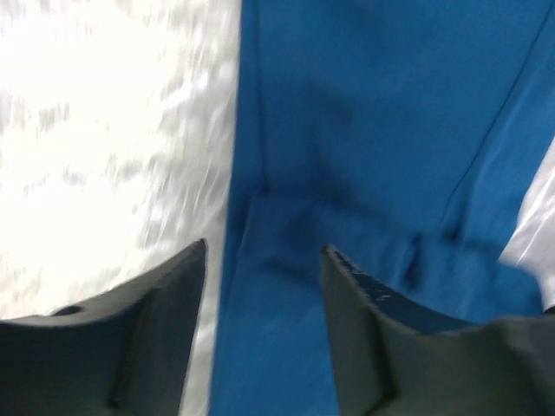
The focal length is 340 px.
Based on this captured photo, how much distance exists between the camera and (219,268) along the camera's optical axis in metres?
0.221

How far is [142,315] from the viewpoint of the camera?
0.265 feet

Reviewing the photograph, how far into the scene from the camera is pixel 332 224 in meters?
0.226

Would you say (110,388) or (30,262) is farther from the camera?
(30,262)

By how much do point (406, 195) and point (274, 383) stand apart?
0.553 ft

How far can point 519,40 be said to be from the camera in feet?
0.736

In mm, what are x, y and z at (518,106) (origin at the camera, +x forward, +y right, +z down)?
(241, 174, -75)

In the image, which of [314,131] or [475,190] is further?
[475,190]

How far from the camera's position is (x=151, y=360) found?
87 millimetres

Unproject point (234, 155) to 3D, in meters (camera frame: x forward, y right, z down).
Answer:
(0.200, -0.025, -0.032)

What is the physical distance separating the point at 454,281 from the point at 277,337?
0.138 meters

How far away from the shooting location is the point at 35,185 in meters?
0.179

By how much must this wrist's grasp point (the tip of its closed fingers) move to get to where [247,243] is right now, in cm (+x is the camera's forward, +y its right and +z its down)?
(6.5, -1.2, 0.3)

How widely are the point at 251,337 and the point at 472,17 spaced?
254 mm

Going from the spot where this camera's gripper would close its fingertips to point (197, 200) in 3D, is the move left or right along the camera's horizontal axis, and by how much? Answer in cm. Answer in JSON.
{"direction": "left", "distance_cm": 4.2}

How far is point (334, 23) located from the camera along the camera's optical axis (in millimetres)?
190

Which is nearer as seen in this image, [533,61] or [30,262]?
[30,262]

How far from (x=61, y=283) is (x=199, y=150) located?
0.113 meters

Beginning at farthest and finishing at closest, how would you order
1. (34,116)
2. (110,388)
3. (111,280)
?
(111,280), (34,116), (110,388)

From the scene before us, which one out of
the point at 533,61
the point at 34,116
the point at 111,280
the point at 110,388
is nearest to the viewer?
the point at 110,388

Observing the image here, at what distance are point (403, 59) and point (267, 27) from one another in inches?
3.40

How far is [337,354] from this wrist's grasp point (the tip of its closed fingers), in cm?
5.6

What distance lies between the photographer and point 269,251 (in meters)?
0.220

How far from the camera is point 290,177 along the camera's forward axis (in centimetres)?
21.1

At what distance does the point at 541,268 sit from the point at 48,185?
1.284 feet

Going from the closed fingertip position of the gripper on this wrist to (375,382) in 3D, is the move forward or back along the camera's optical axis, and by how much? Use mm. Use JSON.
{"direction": "back", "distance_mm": 81}

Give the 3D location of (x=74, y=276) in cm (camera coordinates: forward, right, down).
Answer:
(19.8, -11.9, 3.9)
